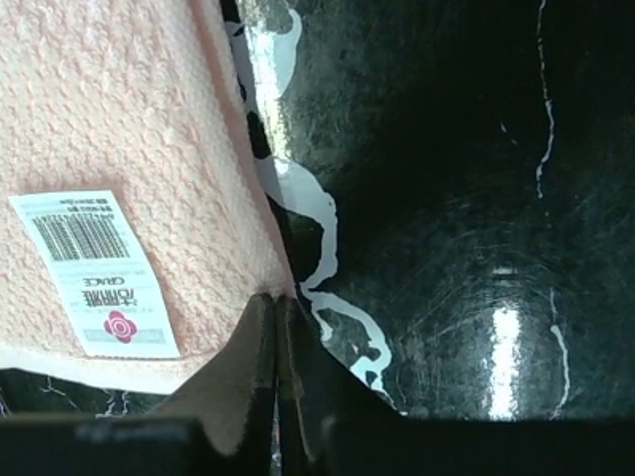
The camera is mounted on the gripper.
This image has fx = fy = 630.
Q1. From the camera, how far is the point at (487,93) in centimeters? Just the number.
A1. 11.2

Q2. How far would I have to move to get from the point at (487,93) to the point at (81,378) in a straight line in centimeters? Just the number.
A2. 14.0

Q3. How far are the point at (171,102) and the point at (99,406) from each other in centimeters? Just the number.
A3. 12.3

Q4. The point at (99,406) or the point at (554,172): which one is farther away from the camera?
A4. point at (99,406)

